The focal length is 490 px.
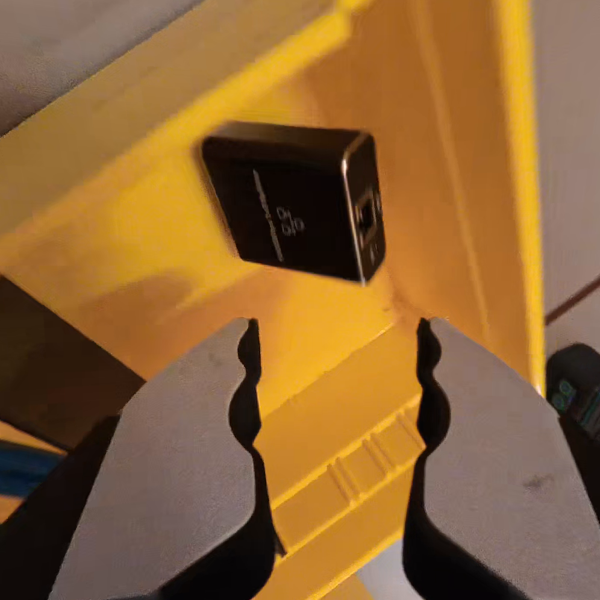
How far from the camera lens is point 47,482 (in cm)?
7.9

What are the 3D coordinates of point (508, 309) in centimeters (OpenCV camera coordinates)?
(7.7, 0.5, 17.2)

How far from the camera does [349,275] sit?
17.4 centimetres

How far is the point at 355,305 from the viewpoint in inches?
10.56

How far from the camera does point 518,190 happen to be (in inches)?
4.96

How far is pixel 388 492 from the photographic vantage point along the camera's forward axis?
23.3 centimetres

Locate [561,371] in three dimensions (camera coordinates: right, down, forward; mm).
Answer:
(236, 66, 412)

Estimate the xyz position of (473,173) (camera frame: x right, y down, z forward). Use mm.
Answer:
(50, -35, 139)

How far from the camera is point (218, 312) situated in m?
0.232

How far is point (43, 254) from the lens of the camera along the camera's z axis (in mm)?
186

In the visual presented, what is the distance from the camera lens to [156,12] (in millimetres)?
165

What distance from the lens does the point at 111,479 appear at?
0.258 feet
